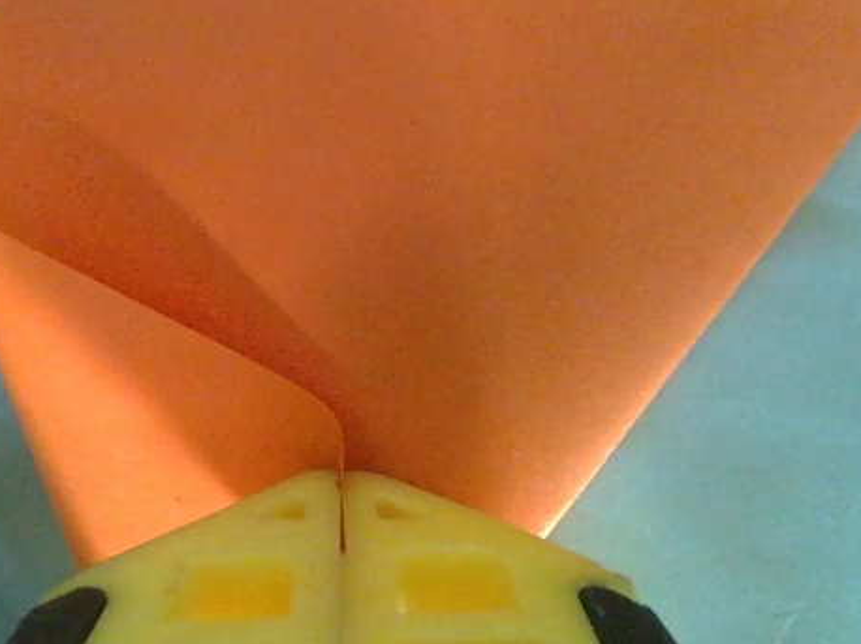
(1) you're the gripper. is the sheet near [485, 111] less than 7cm from your fingertips?
Solution: yes
